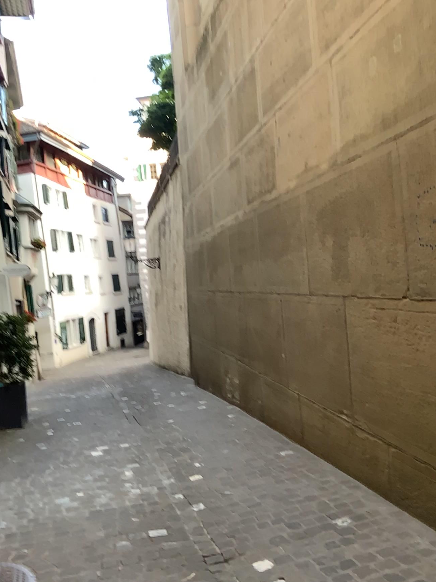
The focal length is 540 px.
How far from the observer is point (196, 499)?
3.82m

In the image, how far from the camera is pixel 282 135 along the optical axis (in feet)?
15.6

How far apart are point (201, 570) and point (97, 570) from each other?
568 millimetres

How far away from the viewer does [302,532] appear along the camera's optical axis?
3089 mm

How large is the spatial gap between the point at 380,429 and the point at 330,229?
1432 mm

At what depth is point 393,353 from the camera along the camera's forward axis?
10.5ft

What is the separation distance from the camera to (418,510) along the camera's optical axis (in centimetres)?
307

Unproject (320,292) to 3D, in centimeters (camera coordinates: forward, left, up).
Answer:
(422, -80, -1)

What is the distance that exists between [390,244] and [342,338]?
3.19 feet

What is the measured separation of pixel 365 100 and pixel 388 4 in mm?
532

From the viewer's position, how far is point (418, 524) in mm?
2993

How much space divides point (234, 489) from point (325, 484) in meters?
0.65

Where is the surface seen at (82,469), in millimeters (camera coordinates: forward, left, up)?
(4725, 1188, -1563)

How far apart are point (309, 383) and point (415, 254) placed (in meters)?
1.98

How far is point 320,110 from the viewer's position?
393 cm

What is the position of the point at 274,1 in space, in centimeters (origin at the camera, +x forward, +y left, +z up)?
(467, -50, 254)

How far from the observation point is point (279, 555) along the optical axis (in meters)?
2.87

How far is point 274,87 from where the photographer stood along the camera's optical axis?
4.85m
